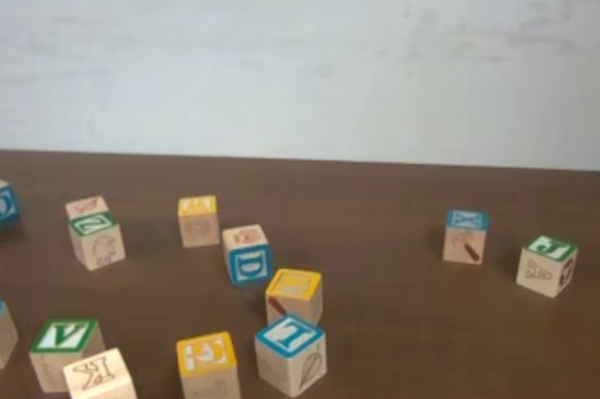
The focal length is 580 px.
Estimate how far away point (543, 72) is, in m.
0.58
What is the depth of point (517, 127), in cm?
61.2
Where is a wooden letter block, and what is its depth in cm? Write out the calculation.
Pixel: (205, 353)
Endpoints: (180, 379), (235, 368)
Size in the image = sqrt((235 - 180)^2 + (379 - 368)^2) = 56 px
True size: about 3.0 cm
Distance from the camera = focal length * true size / size in the image = 580 * 3.0 / 56 = 31.1 cm
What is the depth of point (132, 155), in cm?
66.9
